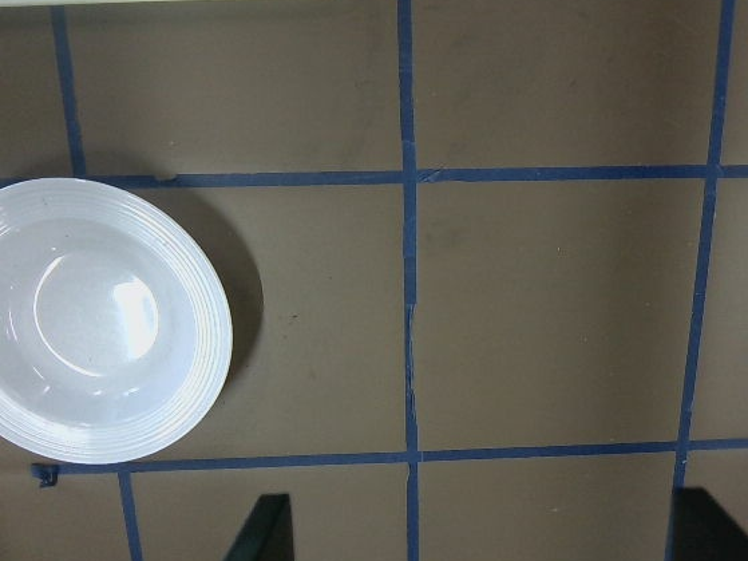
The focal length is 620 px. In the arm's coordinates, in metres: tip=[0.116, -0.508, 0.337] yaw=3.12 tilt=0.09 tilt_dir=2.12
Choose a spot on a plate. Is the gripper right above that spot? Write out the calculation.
Plate: pixel (117, 323)
Going straight down, the gripper lands at: (424, 272)
Gap right in the picture ≈ -0.241 m
Gap up in the picture ≈ -0.032 m
Picture right, in the arm's axes = (cos(yaw), sin(yaw)) = (cos(3.12), sin(3.12)) = (-1.000, 0.022)
Picture up, in the arm's axes = (-sin(yaw), cos(yaw)) = (-0.022, -1.000)
Move = gap right × picture right + gap up × picture up = -0.241 × (-1.000, 0.022) + (-0.032) × (-0.022, -1.000) = (0.242, 0.027) m
Target = tip + move = (0.116, -0.508) + (0.242, 0.027) = (0.358, -0.481) m
Distance to move = √(0.242² + 0.027²) = 0.244 m
Lined up (within 0.02 m)? 0.244 ≥ 0.02, so no
